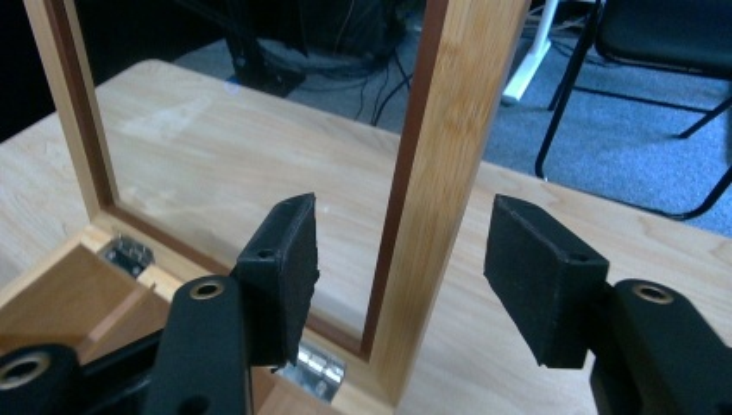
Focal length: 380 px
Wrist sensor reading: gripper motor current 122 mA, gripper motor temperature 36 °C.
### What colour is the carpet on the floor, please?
Blue

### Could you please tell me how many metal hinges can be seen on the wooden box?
Two hinges

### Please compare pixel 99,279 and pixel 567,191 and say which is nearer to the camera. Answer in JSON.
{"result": "pixel 99,279"}

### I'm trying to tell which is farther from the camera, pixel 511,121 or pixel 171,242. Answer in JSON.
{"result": "pixel 511,121"}

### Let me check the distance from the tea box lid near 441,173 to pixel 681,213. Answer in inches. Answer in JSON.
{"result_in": 48.8}

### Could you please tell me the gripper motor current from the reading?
122 mA

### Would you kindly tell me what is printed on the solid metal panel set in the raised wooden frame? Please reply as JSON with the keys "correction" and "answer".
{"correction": "The panel in the raised wooden frame is clear and see-through, not solid metal.", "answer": "No printing is visible on it."}

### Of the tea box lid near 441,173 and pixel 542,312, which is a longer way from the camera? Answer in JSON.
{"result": "tea box lid near 441,173"}

